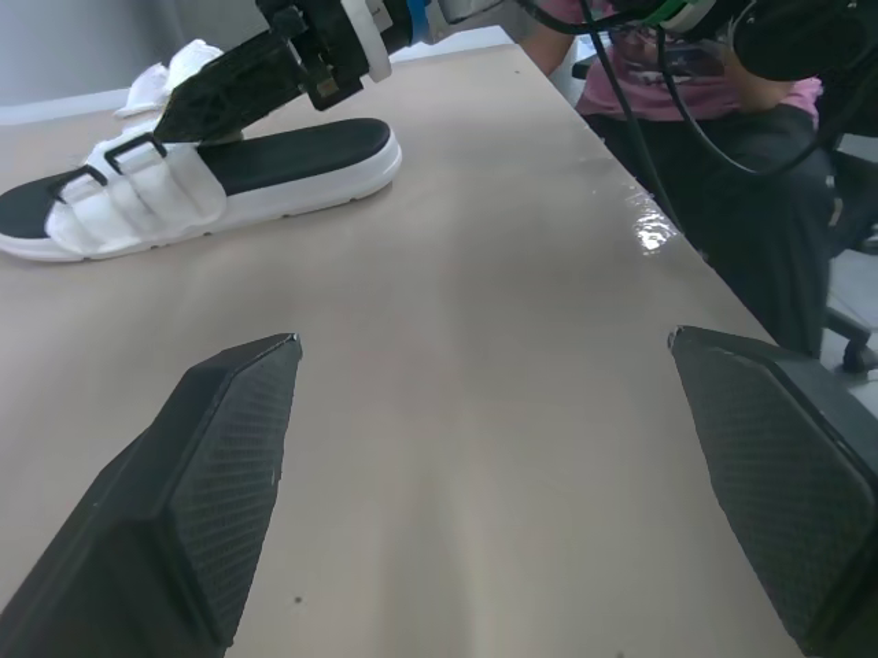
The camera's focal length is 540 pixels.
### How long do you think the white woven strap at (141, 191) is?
8.5 centimetres.

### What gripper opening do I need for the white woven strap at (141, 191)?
It's about 5.2 centimetres across.

